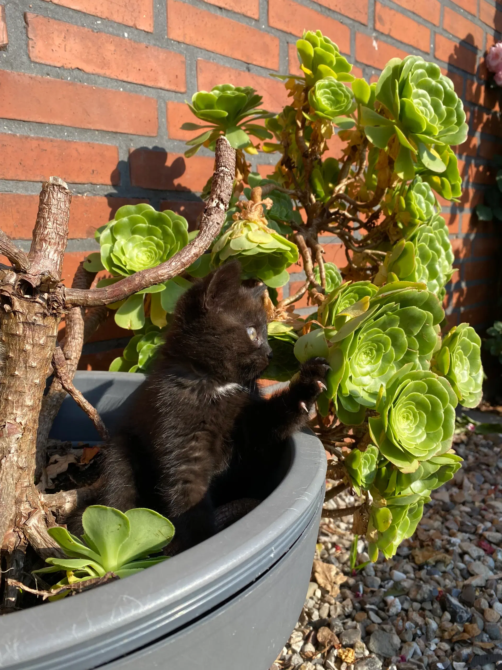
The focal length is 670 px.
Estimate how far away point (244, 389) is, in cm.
65.3
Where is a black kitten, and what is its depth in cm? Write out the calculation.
Location: (205, 408)
Edges: (159, 511), (260, 288)
Size in the image = √((260 − 159)² + (511 − 288)²) = 245 px
True size ≈ 22.5 cm
Distance from the camera = focal length × true size / size in the image = 670 × 22.5 / 245 = 61.5 cm
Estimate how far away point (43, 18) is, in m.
0.728
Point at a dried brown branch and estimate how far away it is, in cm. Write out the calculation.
Location: (71, 366)
Edges: (41, 488), (83, 263)
Size in the image = √((83 − 41)² + (488 − 263)²) = 229 px
True size ≈ 22.4 cm
Distance from the camera = focal length × true size / size in the image = 670 × 22.4 / 229 = 65.5 cm
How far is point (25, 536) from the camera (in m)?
0.500
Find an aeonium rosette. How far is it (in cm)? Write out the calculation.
Location: (415, 115)
Edges: (407, 57), (426, 168)
Size in the image = √((426 − 407)² + (168 − 57)²) = 113 px
True size ≈ 11.4 cm
Distance from the camera = focal length × true size / size in the image = 670 × 11.4 / 113 = 67.6 cm
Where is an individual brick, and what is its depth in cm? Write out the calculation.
Location: (104, 54)
Edges: (27, 33), (184, 76)
Size in the image = √((184 − 27)² + (76 − 33)²) = 163 px
True size ≈ 19.1 cm
Distance from the camera = focal length × true size / size in the image = 670 × 19.1 / 163 = 78.5 cm
